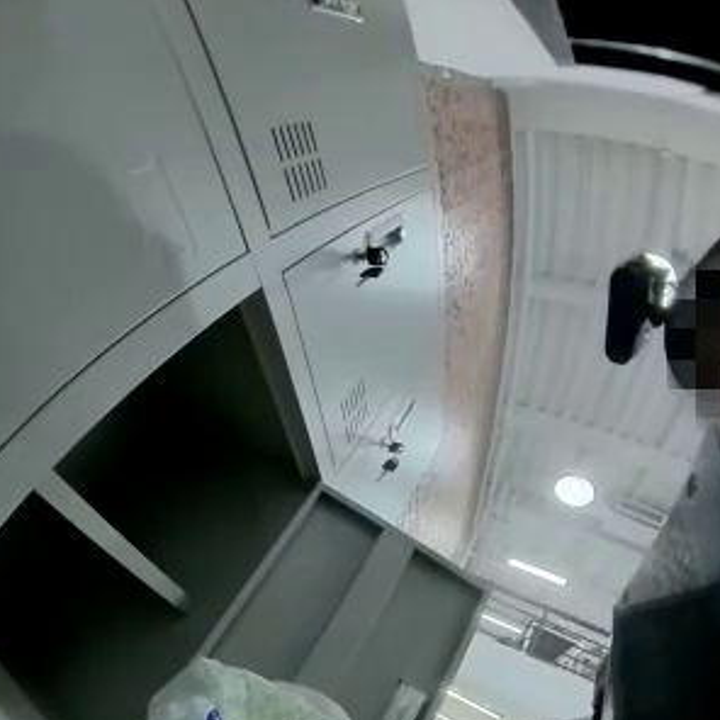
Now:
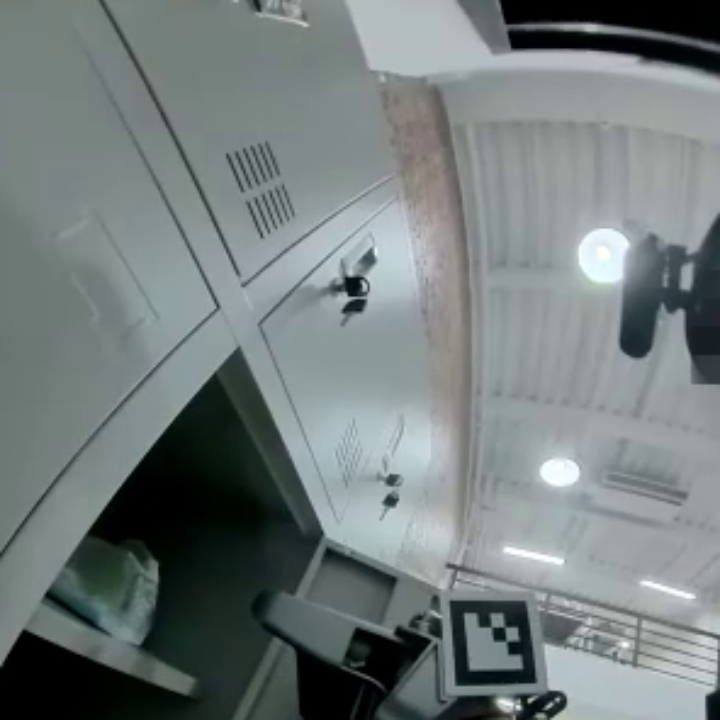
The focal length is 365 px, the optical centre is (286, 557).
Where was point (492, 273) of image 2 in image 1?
[534, 283]
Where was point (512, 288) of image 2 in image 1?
[552, 300]
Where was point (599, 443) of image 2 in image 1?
[617, 469]
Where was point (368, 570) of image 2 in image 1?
[358, 518]
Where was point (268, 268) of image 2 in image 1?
[297, 227]
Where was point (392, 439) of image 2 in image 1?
[400, 410]
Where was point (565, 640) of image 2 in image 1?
[555, 660]
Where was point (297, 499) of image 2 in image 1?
[299, 440]
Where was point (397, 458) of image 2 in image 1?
[403, 430]
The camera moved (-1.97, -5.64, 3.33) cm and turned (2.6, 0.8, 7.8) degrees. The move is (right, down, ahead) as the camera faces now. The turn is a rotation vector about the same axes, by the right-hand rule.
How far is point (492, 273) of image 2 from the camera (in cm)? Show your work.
Match in image 1: (534, 283)
Lens distortion: too large to triangulate
Depth: about 269.3 cm
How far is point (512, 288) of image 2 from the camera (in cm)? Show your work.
Match in image 1: (552, 300)
Lens distortion: too large to triangulate
Depth: about 272.3 cm
